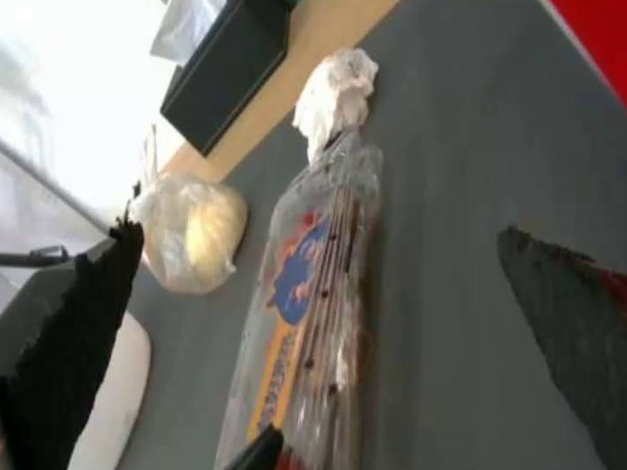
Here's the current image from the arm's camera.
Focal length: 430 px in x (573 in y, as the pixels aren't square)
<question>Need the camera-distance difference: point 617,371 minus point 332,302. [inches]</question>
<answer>About -7.1 in.</answer>
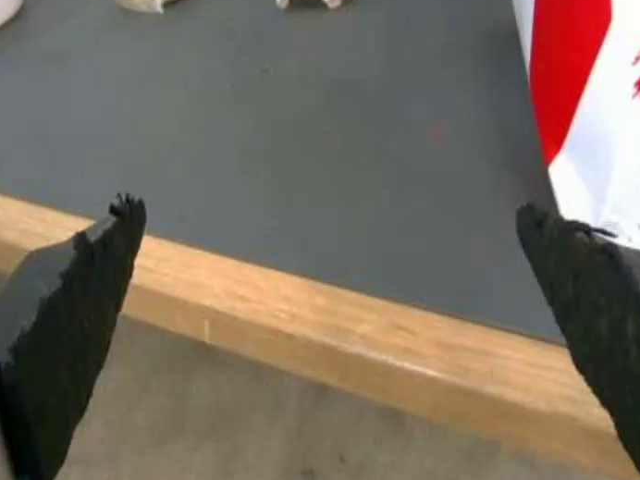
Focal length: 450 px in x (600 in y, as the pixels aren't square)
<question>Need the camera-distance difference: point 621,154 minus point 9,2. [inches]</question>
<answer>About -8.9 in.</answer>
